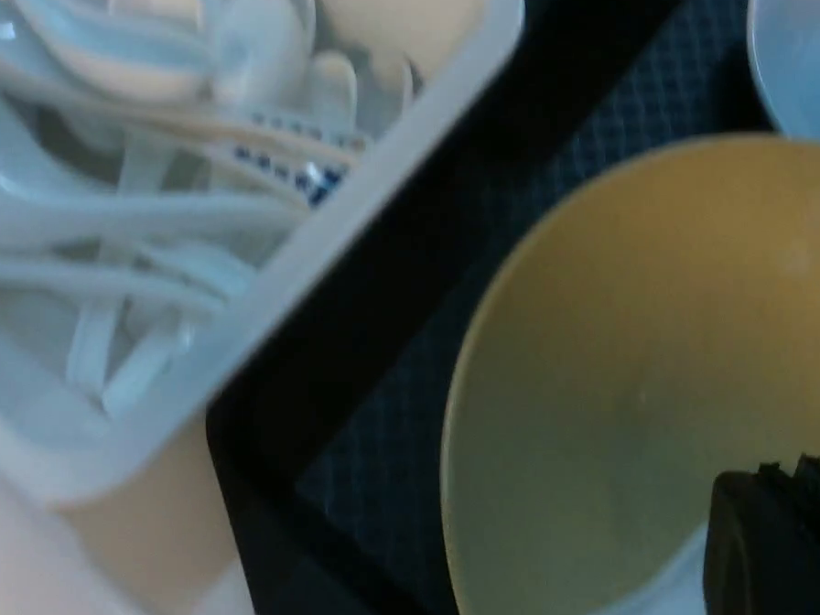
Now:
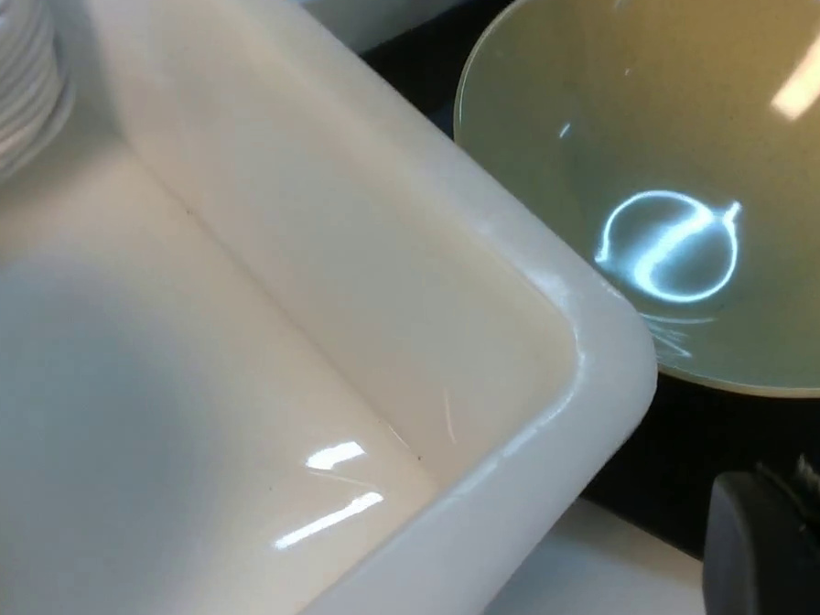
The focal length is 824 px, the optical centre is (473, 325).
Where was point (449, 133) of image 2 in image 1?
[422, 396]
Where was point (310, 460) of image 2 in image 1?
out of view
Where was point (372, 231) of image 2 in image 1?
out of view
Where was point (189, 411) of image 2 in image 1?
out of view
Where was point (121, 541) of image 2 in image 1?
out of view
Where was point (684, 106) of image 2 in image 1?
[713, 312]
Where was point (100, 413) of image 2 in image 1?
out of view
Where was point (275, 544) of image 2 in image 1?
out of view
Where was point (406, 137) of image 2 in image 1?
out of view
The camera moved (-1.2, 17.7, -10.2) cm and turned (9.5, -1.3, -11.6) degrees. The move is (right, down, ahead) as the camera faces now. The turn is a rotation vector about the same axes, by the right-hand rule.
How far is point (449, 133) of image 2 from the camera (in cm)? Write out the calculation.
In image 1: (422, 396)
Lens distortion: small
With the camera's turn undone = (422, 396) rotated by (-9.5, 1.3, 11.6) degrees = (412, 526)
Parallax in y = 526 - 133 = 393 px
Pixels from centre = 526 - 325 = 201 px
Depth = (focal length * move down - pixels from centre * move ahead) / parallax = (824 * 17.7 - 201 * (-10.2)) / 393 = (14584.8 - (-2050.2)) / 393 = 16635 / 393 = 42.3 cm
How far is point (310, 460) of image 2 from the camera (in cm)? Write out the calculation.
In image 1: out of view, so can't triangulate
Depth ~ 33.4 cm
